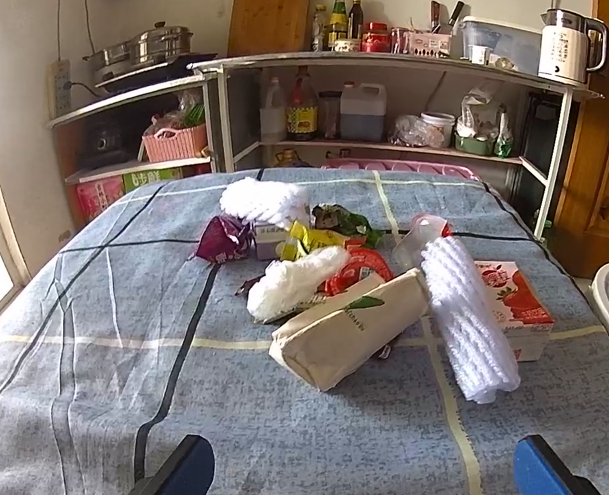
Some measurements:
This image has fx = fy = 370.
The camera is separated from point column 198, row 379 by 8.4 inches.
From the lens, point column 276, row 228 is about 12.6 inches away.
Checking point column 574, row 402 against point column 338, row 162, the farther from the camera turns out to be point column 338, row 162.
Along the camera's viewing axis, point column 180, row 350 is 9.4 inches out.
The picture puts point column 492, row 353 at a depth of 6.2 inches.
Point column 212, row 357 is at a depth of 9.1 inches.
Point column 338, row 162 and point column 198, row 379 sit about 46.0 inches from each other.
